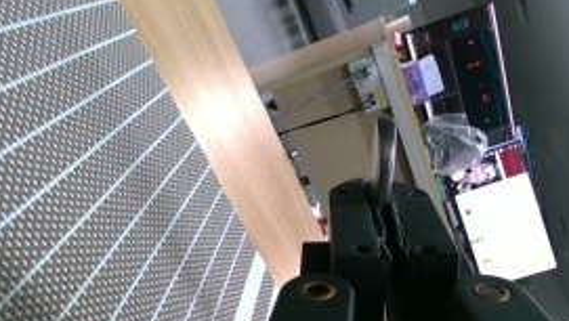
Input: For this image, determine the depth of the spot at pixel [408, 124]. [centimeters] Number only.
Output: 148.2
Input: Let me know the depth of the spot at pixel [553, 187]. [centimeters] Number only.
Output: 475.1
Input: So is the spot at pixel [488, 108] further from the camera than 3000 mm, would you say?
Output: No
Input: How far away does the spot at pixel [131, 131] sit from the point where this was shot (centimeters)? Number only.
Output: 17.2
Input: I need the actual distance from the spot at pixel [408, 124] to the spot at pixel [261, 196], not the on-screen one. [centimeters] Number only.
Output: 129.4
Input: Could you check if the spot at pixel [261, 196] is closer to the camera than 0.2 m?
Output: No
